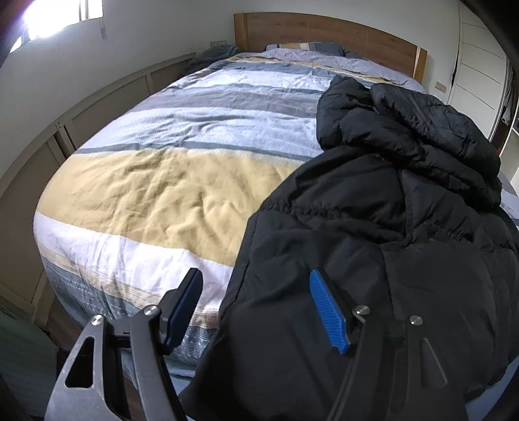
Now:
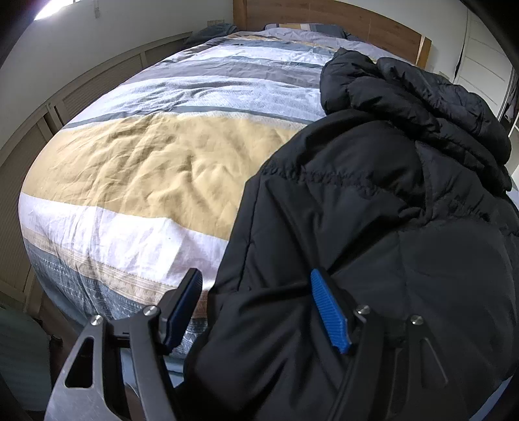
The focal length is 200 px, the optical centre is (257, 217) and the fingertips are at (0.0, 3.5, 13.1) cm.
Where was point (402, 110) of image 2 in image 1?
[388, 144]
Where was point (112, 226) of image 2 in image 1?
[135, 254]
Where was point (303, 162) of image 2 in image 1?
[293, 197]
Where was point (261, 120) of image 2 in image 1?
[262, 159]
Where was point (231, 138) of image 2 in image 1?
[236, 177]
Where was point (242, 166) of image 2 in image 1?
[246, 203]
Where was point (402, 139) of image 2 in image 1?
[386, 172]
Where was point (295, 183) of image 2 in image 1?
[287, 215]
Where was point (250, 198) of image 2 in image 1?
[250, 229]
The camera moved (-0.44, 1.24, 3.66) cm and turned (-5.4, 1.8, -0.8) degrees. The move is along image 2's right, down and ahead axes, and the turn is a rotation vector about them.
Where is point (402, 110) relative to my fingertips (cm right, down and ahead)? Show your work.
Same point in image 1: (388, 144)
Lens distortion: too large to triangulate
Estimated depth ≈ 16.0 cm
Right of the camera ≈ 16.7 cm
Down from the camera ≈ -12.4 cm
Offset = (right, down, depth) − fingertips = (16.7, -12.4, 16.0) − (0.0, 3.5, 13.1) = (16.7, -15.9, 2.9) cm
Between the fingers? no
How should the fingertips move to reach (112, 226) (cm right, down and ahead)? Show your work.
Same point in image 1: (135, 254)
Lens distortion: too large to triangulate
Estimated depth ≈ 15.1 cm
Right of the camera ≈ -13.7 cm
Down from the camera ≈ 0.8 cm
Offset = (right, down, depth) − fingertips = (-13.7, 0.8, 15.1) − (0.0, 3.5, 13.1) = (-13.7, -2.7, 2.0) cm
Between the fingers? no
